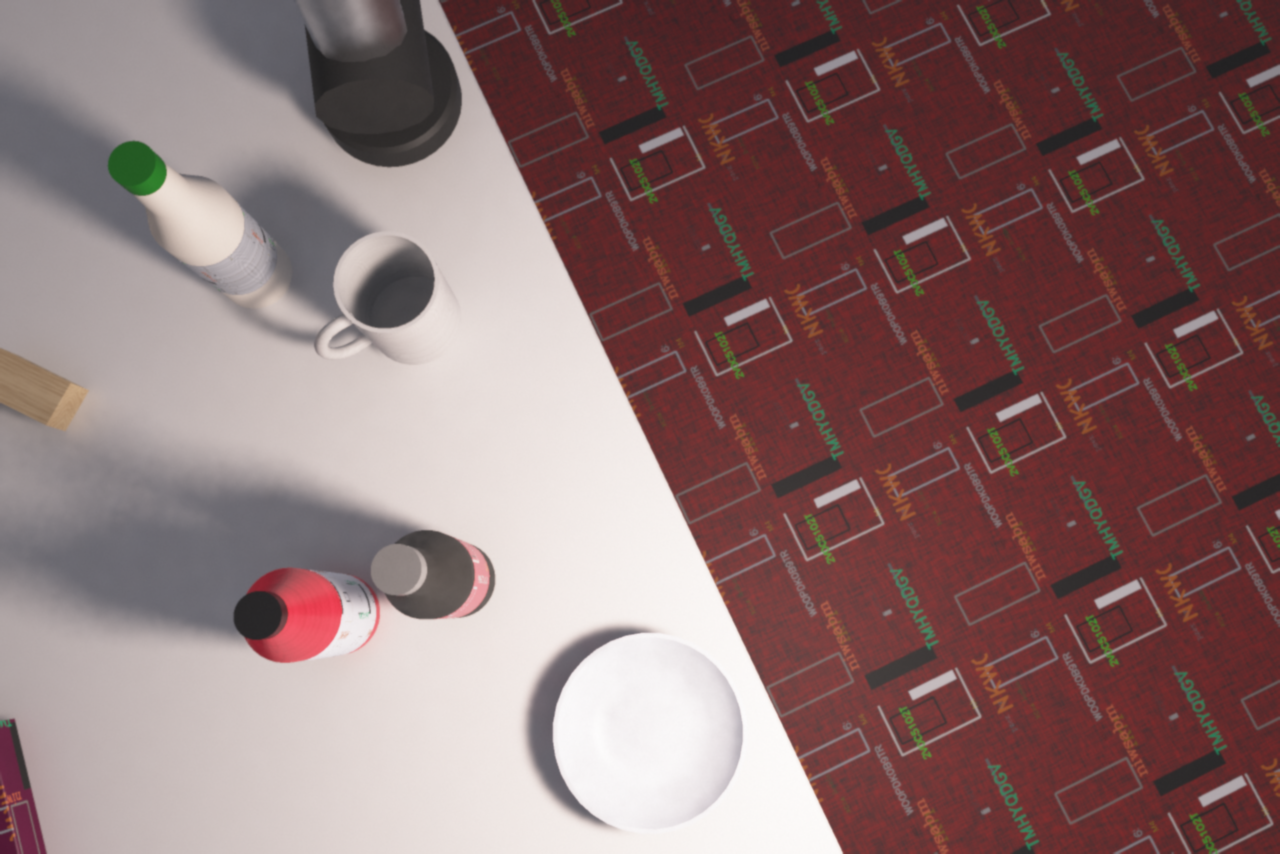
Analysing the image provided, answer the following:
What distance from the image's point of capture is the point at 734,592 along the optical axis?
148.5 cm

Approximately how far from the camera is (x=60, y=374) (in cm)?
90.7

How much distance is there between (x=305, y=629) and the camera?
0.720 m

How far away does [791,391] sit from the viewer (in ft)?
5.020

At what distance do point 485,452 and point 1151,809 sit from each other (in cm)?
107.2

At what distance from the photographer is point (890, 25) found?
1619mm

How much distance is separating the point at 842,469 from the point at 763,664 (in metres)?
0.284

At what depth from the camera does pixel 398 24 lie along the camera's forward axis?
2.635ft

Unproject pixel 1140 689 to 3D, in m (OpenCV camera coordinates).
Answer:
(0.662, 0.347, 1.467)

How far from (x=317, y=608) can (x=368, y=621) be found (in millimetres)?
114

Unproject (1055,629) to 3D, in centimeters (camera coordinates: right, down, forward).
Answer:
(55.4, 27.0, 147.9)

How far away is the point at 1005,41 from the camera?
1.616 meters

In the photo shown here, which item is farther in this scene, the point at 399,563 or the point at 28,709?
the point at 28,709

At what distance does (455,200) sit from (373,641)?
0.369 m

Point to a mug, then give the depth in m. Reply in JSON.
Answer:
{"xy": [392, 298], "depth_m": 0.915}

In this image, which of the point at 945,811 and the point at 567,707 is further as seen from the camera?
the point at 945,811

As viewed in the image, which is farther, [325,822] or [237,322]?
[237,322]

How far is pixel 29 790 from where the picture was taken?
33.46 inches
